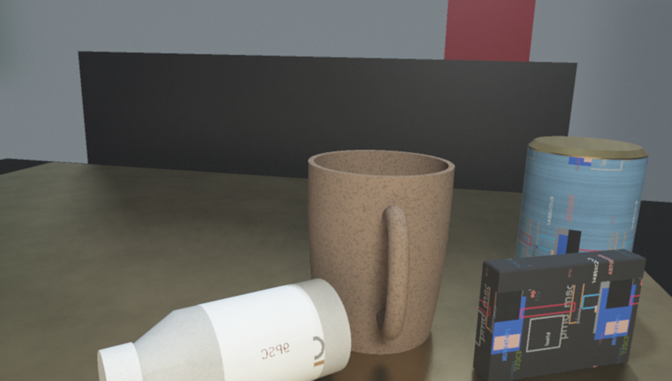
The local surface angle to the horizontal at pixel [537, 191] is 90°.
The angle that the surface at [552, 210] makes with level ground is 90°.
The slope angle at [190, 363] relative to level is 63°.
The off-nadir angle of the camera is 76°.
